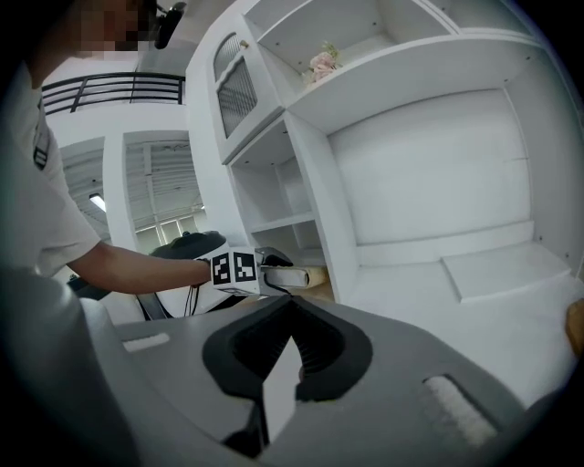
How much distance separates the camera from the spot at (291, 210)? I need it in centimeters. 61.8
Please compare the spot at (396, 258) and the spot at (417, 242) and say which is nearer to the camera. spot at (417, 242)
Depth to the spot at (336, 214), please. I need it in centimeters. 35.3
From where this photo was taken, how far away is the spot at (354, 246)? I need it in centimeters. 45.6
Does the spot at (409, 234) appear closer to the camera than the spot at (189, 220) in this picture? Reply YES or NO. YES
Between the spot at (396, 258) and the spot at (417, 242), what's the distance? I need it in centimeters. 9.0
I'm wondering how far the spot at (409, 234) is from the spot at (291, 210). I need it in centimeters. 46.7
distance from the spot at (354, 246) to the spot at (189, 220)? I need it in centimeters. 680.3
